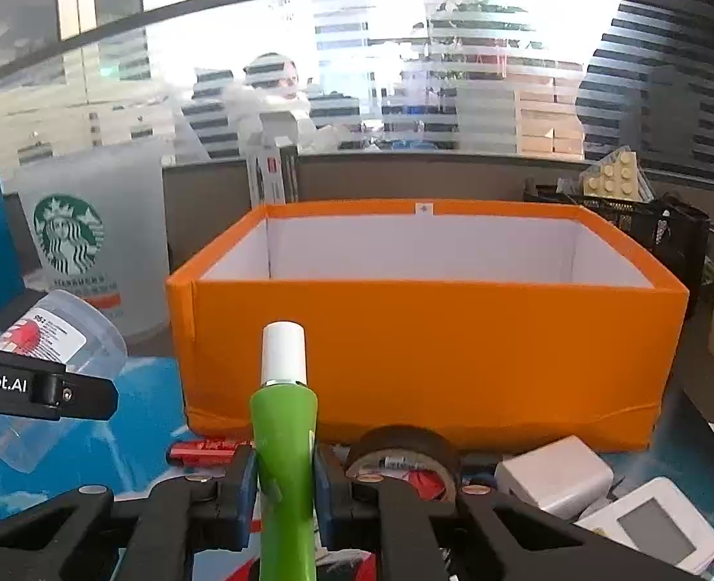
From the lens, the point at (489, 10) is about 0.469 m away.
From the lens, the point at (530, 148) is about 0.520 m away.
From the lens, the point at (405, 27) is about 0.495 m away.
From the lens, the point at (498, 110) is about 0.512 m away.
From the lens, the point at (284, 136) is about 0.510 m away.
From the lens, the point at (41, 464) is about 0.253 m away.
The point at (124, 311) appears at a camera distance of 0.403 m.
